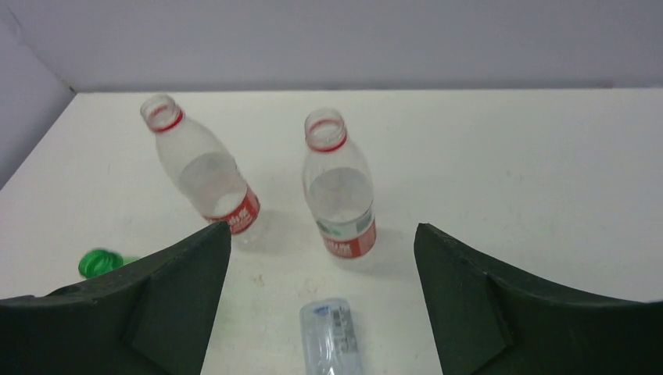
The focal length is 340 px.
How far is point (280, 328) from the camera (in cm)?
38.6
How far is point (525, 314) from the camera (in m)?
0.067
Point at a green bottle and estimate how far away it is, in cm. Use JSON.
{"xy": [100, 261], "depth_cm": 28.9}
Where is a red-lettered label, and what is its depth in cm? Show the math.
Position in the image: (353, 248)
Edge pixels: (326, 246), (376, 235)
Size in the image = sqrt((376 - 326)^2 + (246 - 235)^2) = 51 px
Actual size ≈ 5.7 cm
Depth = focal length * actual size / size in the image = 340 * 5.7 / 51 = 38.0 cm
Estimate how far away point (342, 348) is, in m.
0.327
